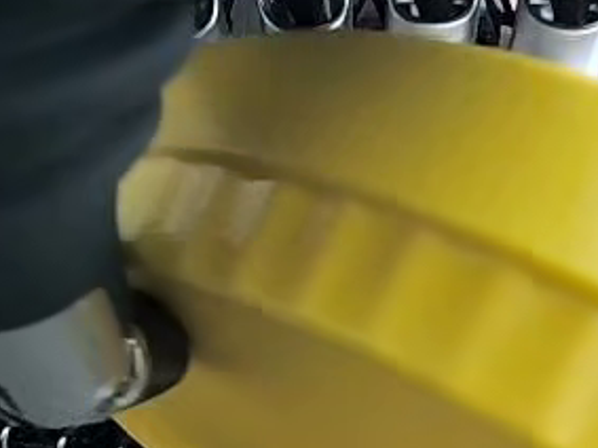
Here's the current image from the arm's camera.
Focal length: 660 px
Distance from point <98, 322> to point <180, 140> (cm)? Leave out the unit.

2.8

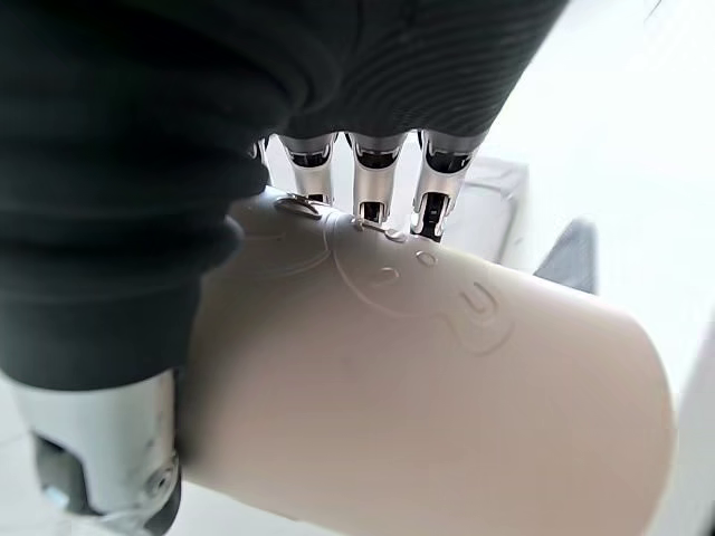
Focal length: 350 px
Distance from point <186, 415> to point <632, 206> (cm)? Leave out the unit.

33.3

